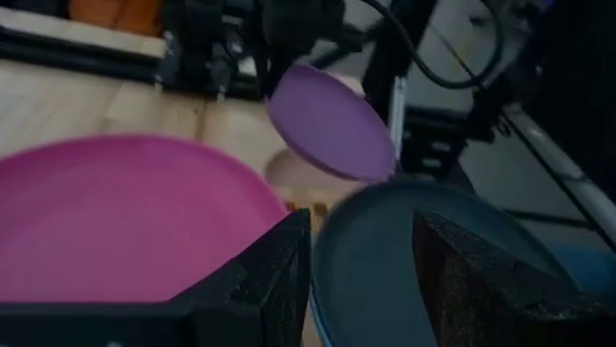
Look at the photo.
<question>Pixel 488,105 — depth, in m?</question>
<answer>0.824 metres.</answer>
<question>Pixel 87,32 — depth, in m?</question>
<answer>0.804 metres.</answer>
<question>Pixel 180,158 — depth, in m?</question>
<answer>0.279 metres.</answer>
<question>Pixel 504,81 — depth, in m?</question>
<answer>0.792 metres.</answer>
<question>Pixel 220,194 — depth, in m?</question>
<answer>0.268 metres.</answer>
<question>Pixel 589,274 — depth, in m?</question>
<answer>0.649 metres.</answer>
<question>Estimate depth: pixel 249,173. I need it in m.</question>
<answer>0.269 metres.</answer>
